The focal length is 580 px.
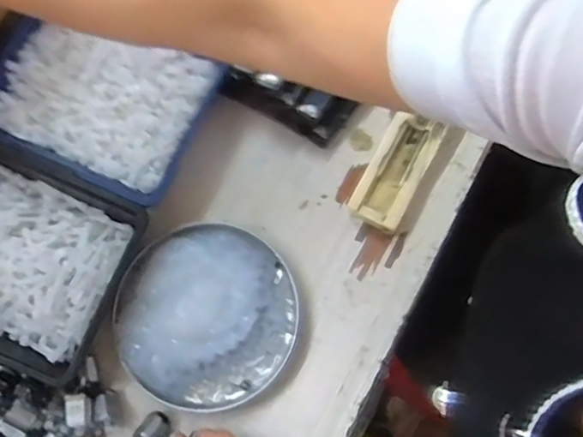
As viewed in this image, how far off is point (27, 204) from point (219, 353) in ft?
0.648

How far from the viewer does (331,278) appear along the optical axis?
1.586 ft

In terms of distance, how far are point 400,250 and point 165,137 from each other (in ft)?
0.705

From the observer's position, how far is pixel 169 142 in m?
0.469

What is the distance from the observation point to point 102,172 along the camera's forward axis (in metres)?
0.464

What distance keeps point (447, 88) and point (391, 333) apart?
0.898 feet

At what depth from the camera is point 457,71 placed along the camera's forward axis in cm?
22.8

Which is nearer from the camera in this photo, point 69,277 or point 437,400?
point 437,400

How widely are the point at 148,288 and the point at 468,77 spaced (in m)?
0.325

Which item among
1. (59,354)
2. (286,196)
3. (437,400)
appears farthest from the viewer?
(286,196)

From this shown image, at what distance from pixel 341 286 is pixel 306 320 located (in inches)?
1.59

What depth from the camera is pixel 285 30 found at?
0.891 ft

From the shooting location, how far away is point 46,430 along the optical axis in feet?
1.435

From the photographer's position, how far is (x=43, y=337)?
44.8cm

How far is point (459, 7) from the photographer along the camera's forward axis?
229mm

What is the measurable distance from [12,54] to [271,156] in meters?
0.222

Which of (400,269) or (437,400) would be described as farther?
(400,269)

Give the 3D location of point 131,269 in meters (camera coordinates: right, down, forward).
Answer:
(-0.131, 0.042, 0.477)

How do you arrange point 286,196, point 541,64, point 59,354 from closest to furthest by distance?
point 541,64 → point 59,354 → point 286,196

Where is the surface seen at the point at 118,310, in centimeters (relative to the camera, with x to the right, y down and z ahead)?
(-13.9, 7.4, 46.9)

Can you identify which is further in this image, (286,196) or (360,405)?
(286,196)

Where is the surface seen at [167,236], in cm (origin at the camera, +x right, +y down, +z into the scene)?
(-10.2, 1.5, 48.1)

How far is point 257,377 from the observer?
0.464 m
